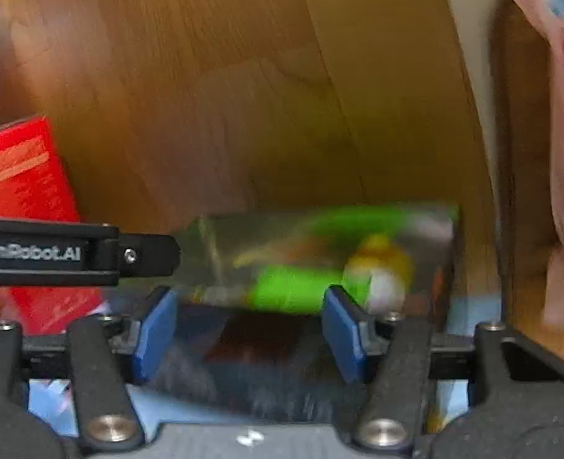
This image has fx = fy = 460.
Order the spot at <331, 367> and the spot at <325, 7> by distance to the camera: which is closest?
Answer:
spot at <331, 367>
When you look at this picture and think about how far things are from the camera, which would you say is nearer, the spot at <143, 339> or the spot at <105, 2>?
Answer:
spot at <143, 339>
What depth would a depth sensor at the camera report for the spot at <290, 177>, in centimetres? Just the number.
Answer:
34.7
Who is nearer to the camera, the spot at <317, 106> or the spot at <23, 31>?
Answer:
spot at <317, 106>
